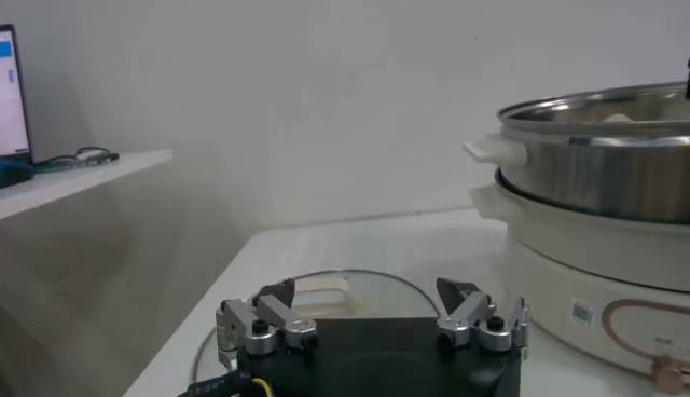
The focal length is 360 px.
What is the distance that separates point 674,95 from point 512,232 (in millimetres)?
269

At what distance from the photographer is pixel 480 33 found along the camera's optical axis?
24.65 inches

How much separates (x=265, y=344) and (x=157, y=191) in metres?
0.718

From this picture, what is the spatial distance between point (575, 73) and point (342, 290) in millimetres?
583

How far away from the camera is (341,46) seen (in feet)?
2.129

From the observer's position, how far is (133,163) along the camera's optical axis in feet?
1.709

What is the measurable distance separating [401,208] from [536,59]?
369 millimetres

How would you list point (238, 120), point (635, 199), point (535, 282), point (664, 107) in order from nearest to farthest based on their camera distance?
1. point (635, 199)
2. point (535, 282)
3. point (664, 107)
4. point (238, 120)

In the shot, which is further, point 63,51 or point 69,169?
point 63,51

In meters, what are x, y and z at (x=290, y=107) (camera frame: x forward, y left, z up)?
(0.689, 0.113, 0.183)

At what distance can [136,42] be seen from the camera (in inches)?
26.37

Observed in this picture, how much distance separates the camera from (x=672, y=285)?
0.843ft

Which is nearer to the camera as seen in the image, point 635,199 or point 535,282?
point 635,199

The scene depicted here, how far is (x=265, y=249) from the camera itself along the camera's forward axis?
0.666 meters

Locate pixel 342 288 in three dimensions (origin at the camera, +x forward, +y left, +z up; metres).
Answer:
(0.393, 0.007, -0.096)

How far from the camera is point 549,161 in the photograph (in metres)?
0.299

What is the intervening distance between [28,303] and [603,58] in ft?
4.482

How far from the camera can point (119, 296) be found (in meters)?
0.846

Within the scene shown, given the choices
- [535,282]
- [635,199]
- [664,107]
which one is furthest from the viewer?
[664,107]

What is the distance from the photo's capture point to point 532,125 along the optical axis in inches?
12.07

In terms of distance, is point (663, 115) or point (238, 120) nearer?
point (663, 115)

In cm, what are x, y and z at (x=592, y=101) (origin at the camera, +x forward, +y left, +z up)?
(45.1, -31.4, 12.8)

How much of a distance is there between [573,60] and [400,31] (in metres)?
0.313
